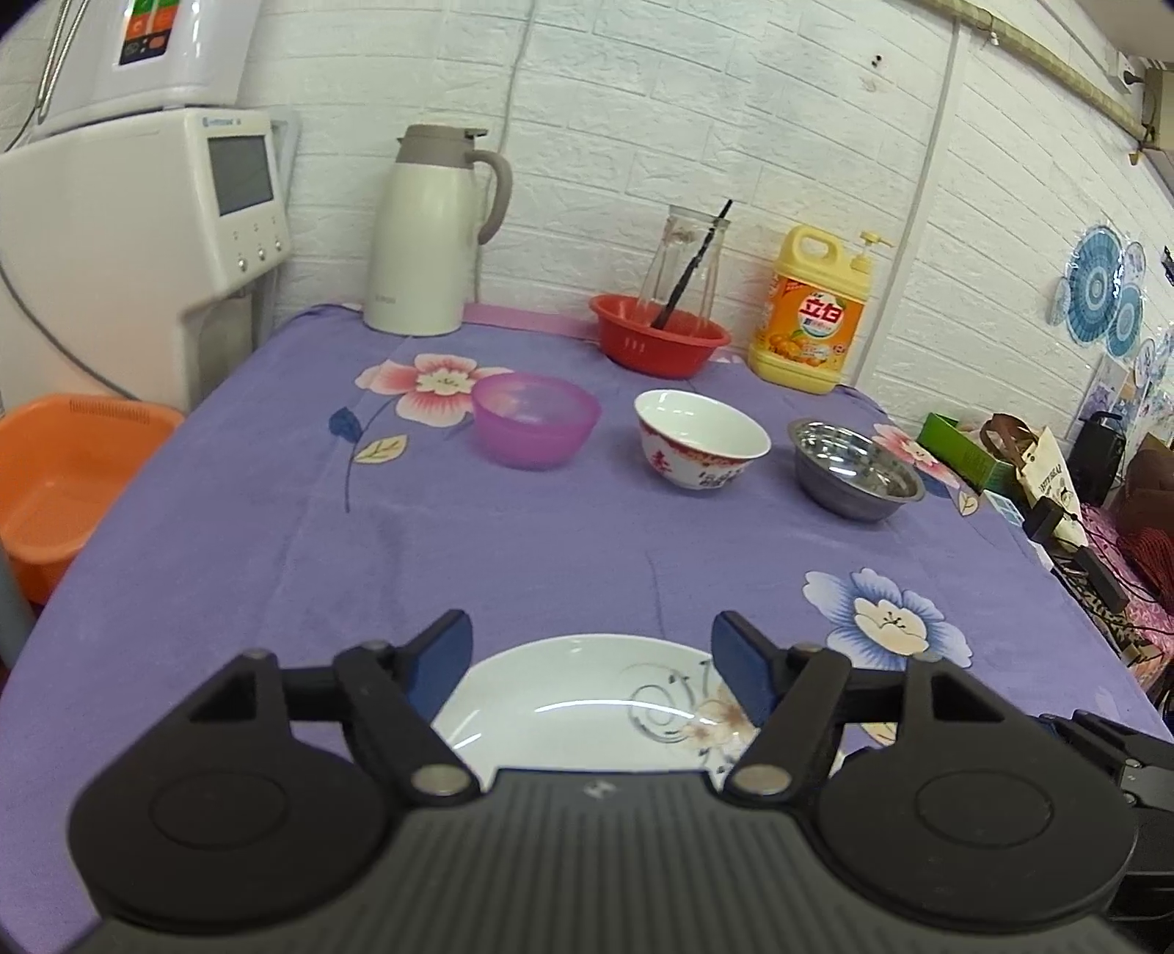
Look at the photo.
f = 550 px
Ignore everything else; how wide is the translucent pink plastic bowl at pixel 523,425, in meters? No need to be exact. 0.09 meters
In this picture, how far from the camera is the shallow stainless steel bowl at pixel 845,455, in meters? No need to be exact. 0.50 meters
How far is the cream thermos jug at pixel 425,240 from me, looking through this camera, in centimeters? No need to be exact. 55 centimeters
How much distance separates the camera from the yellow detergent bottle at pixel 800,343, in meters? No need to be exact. 0.72 meters
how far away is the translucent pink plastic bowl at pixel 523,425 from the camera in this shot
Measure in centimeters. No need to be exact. 37 centimeters
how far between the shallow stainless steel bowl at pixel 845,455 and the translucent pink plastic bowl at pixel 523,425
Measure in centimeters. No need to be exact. 32 centimeters
